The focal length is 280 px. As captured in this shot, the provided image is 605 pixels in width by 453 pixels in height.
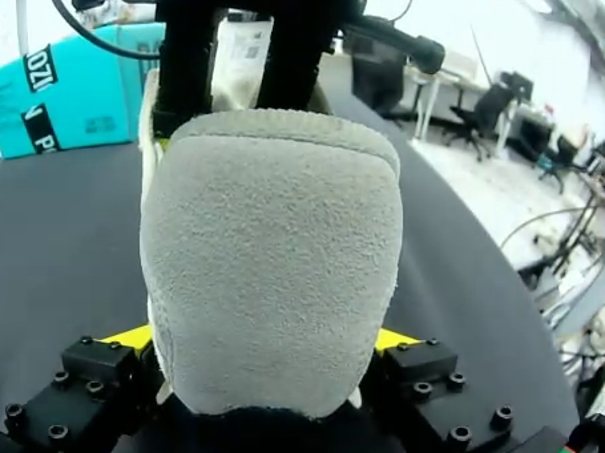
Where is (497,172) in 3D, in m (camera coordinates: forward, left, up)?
(2.549, -2.214, 0.578)

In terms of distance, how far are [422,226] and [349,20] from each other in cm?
18.3

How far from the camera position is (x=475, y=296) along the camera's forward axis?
171mm

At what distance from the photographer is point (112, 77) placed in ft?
0.79

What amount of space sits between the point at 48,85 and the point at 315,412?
16.92 inches

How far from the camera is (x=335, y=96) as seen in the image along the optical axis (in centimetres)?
57.6

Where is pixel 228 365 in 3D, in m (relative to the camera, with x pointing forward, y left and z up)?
(0.060, 0.017, -0.034)

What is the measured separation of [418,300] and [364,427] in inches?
3.51

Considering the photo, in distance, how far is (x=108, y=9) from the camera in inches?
71.49

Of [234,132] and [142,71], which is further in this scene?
[142,71]

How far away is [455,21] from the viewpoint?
2.47 metres

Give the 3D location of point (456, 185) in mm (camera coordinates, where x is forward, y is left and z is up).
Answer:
(2069, -1292, 328)

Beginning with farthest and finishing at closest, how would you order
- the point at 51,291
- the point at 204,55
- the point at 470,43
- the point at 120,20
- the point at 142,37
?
the point at 470,43
the point at 120,20
the point at 142,37
the point at 51,291
the point at 204,55

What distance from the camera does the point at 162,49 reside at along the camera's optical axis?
8.1 centimetres

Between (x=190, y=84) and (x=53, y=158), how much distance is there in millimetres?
339

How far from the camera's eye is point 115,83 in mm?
248

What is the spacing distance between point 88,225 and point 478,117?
3244mm

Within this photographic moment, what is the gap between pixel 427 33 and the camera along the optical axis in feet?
8.49

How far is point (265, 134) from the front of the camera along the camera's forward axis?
0.188 ft

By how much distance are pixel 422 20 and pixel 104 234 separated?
12.283ft

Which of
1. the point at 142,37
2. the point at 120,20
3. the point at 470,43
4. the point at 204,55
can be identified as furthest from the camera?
the point at 470,43

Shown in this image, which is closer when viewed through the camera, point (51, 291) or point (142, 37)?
point (51, 291)

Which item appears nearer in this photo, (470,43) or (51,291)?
(51,291)
